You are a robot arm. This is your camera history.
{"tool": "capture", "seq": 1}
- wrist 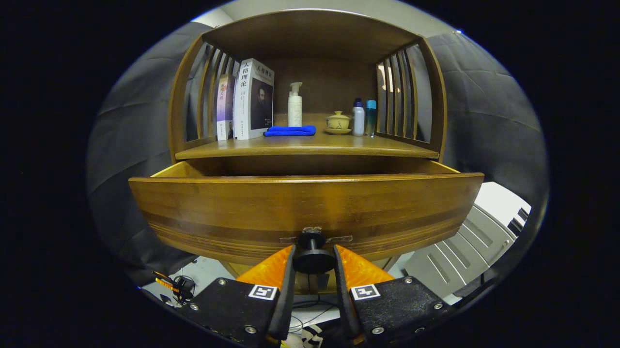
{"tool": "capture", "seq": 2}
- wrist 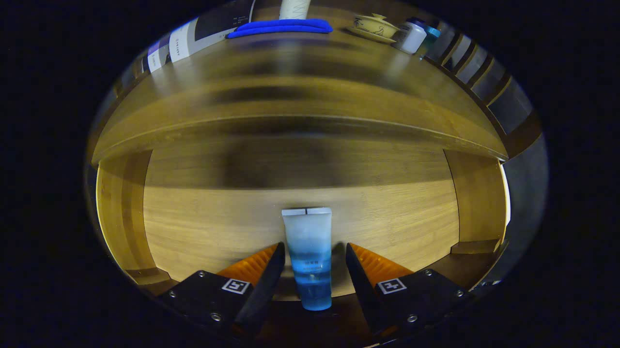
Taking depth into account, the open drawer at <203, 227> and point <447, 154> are 14.5 inches apart.
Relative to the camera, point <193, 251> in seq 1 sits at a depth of 5.9 inches.
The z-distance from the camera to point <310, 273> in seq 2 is 4.5 inches.
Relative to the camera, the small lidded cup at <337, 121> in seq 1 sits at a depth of 16.7 inches.
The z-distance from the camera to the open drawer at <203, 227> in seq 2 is 5.4 inches.
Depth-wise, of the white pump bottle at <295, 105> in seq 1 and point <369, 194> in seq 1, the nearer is point <369, 194> in seq 1.
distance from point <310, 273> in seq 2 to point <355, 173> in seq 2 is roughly 4.9 inches
